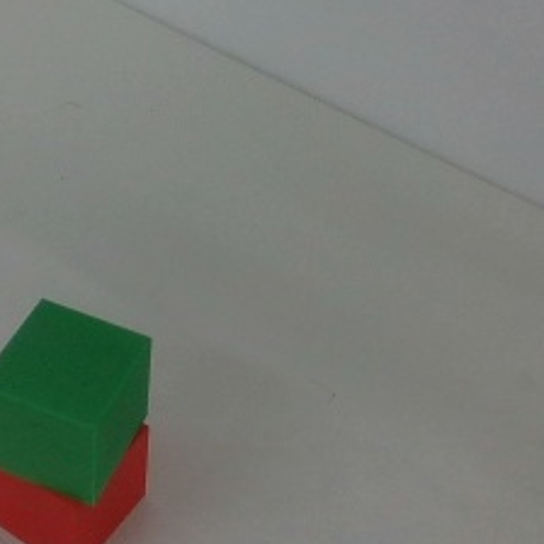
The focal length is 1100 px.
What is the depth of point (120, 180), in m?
0.642
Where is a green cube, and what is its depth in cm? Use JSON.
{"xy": [66, 380], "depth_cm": 42.0}
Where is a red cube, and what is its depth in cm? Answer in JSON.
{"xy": [66, 528], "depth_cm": 45.0}
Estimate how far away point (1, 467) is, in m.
0.447
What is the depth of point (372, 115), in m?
0.719
